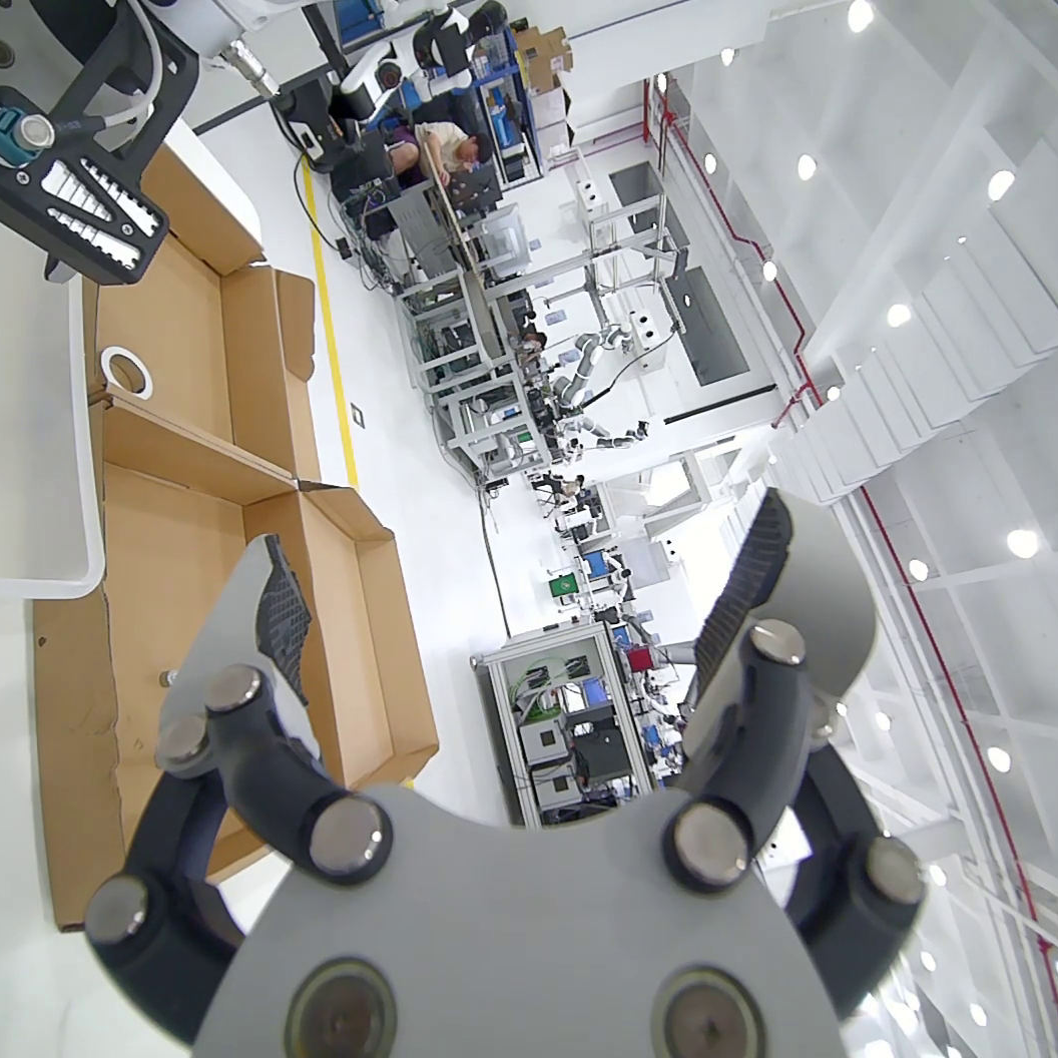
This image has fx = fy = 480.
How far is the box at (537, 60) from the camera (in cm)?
366.8
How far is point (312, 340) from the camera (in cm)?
75.9
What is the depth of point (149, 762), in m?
0.330
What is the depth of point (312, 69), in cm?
78.7
